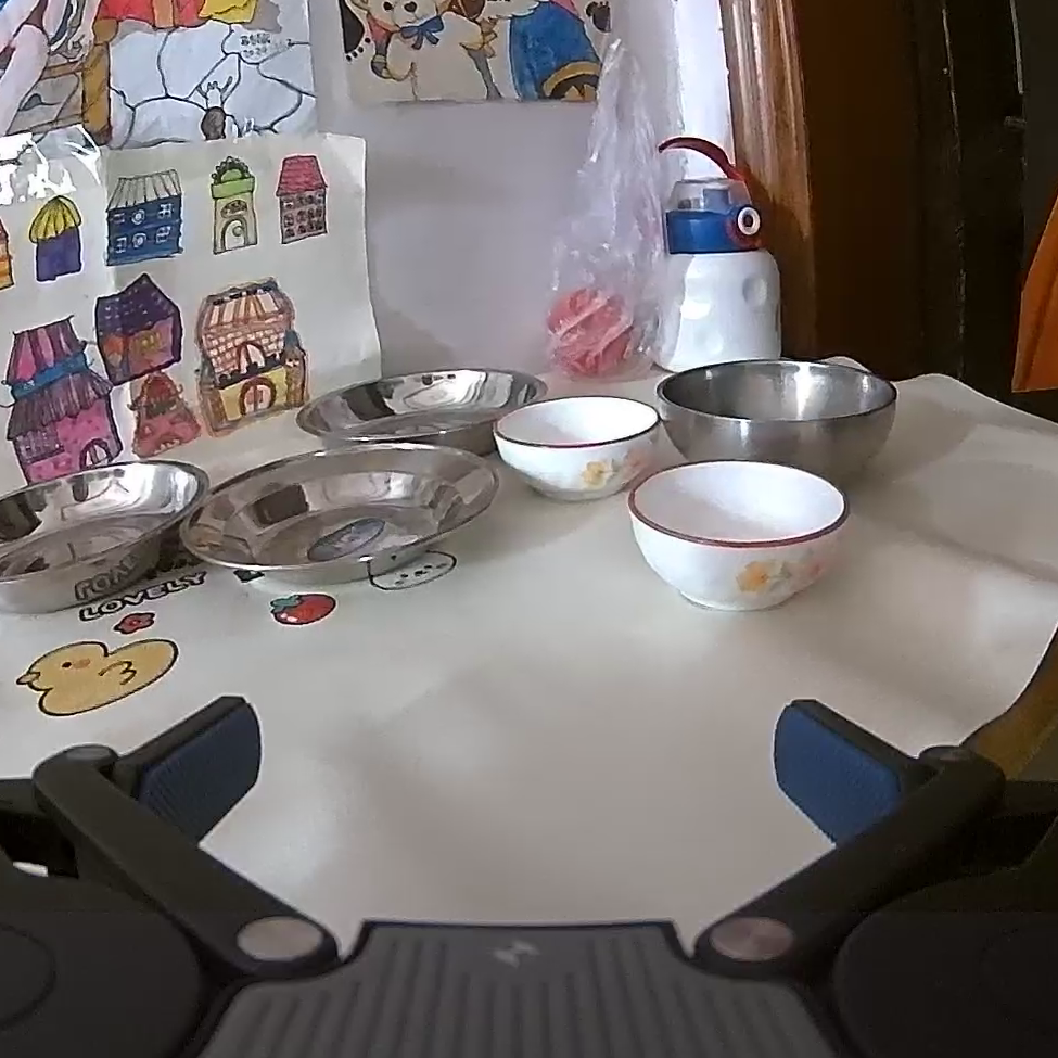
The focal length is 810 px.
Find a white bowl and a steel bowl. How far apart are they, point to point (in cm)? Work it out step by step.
White bowl: pixel (757, 562), depth ≈ 27.9 cm
Steel bowl: pixel (335, 513), depth ≈ 43.8 cm
Difference across the image ≈ 18.7 cm
Depth difference = 43.8 − 27.9 = 15.9 cm
Distance = √(difference across the image² + depth difference²) = √(18.7² + 15.9²) = 24.5 cm
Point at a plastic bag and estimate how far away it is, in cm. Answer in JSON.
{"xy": [601, 322], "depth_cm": 63.3}
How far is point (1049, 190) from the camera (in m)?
0.751
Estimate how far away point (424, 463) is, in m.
0.451
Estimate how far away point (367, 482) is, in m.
0.455
